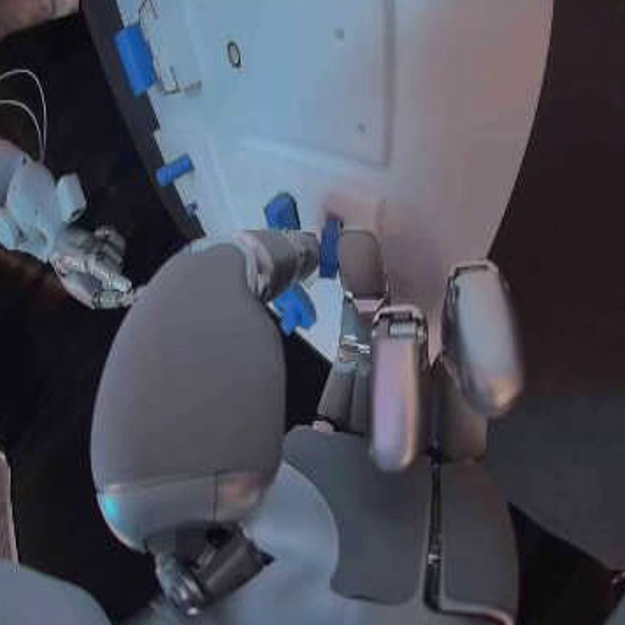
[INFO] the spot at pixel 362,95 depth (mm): 74
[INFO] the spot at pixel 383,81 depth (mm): 66
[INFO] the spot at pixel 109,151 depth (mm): 369
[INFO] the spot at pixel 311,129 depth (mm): 98
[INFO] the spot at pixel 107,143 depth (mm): 353
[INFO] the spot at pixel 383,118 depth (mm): 75
